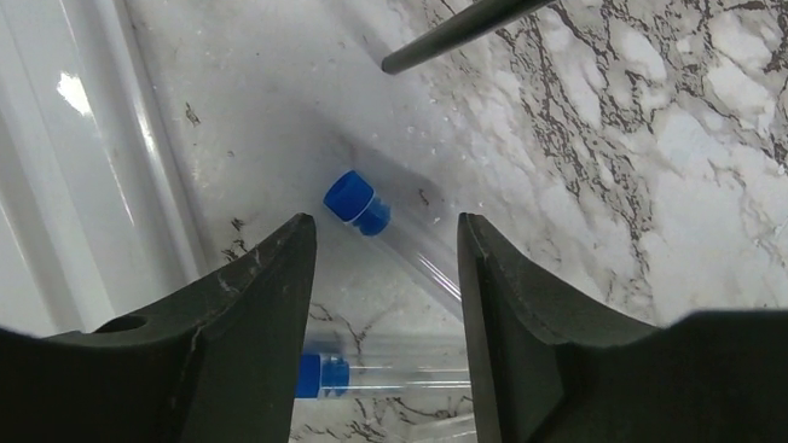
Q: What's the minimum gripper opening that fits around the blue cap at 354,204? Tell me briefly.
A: Looks like 1.2 cm.
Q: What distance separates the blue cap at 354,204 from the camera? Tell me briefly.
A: Approximately 15.1 cm.
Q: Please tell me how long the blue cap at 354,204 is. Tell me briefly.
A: around 2.0 cm
